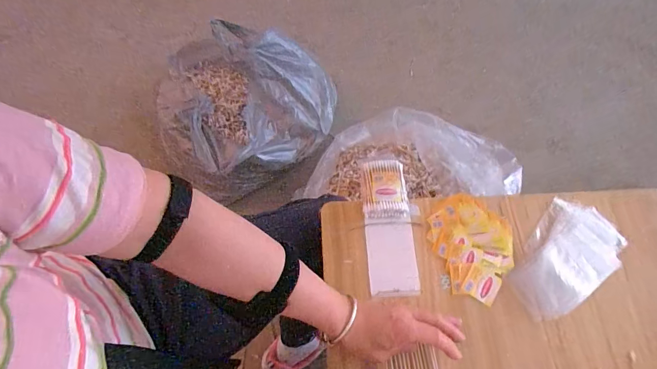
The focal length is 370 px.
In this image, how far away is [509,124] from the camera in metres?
1.312

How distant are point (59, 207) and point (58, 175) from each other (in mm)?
21

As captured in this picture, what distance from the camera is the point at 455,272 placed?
0.461m

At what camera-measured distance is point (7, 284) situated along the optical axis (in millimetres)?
208

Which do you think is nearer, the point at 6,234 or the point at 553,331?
the point at 6,234

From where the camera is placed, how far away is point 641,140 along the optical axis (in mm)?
1225

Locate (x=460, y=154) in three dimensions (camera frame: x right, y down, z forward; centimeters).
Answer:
(33.6, -7.5, 92.6)

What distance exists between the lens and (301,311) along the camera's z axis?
372 mm

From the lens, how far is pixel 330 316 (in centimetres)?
37.6

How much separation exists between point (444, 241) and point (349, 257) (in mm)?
126

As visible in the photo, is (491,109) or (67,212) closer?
(67,212)

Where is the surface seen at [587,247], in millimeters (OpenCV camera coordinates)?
(329, 81, 466)

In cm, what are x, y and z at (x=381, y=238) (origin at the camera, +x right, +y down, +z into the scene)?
(7.0, 7.1, 48.4)

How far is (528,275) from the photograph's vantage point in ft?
1.504

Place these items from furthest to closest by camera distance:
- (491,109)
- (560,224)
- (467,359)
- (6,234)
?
(491,109) → (560,224) → (467,359) → (6,234)

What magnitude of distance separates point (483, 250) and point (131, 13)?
590mm

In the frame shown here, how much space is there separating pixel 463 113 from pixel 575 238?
1010mm

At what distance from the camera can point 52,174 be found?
0.736ft

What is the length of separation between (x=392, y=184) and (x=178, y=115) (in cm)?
59.0

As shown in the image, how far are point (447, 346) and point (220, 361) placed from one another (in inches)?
11.41

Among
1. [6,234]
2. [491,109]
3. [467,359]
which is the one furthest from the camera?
[491,109]

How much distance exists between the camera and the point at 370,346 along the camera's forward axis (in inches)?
15.04

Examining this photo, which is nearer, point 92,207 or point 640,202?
point 92,207
